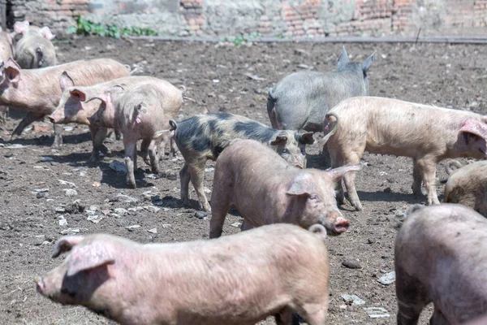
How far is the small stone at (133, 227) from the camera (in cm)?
1143.9
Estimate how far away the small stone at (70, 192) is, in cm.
1307.7
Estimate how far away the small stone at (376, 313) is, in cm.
871.8
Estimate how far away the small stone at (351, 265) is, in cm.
991.3
